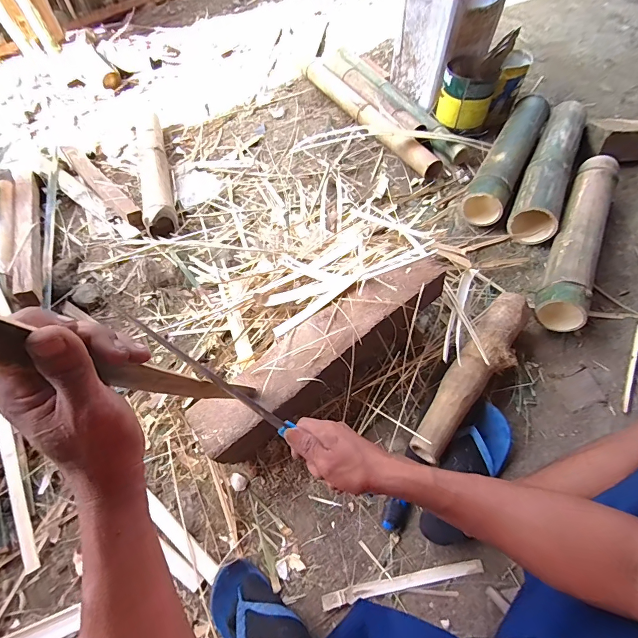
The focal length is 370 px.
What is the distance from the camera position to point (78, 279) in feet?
3.36

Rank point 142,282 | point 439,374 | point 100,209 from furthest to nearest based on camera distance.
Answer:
point 100,209, point 142,282, point 439,374

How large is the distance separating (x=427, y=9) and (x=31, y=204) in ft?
4.67

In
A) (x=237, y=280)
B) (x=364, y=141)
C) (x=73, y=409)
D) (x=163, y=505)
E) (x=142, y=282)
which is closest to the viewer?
(x=73, y=409)

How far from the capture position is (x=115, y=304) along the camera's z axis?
1018 mm

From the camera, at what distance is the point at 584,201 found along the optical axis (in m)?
1.04

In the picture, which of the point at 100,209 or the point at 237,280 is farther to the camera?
the point at 100,209

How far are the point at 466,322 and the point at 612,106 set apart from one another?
50.07 inches

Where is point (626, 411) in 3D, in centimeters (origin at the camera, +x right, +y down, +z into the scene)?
(67.7, 20.5, 81.8)

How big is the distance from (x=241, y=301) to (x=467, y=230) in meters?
0.69

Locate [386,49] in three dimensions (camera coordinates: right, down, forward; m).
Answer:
(0.325, -1.303, 1.794)

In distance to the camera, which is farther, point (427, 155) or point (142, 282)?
point (427, 155)

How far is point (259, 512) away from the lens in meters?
0.73

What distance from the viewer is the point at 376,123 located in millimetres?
1335

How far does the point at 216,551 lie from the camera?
0.69 meters

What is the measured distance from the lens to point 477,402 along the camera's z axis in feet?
2.57

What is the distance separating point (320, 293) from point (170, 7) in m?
2.43

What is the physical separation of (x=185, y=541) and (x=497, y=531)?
57.7 cm

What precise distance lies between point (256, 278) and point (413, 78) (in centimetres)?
110.0

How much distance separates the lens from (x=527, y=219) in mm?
1013

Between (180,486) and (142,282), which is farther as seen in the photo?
(142,282)

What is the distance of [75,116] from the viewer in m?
1.56

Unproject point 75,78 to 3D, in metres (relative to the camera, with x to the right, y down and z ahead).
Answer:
(-1.172, -1.157, 1.787)
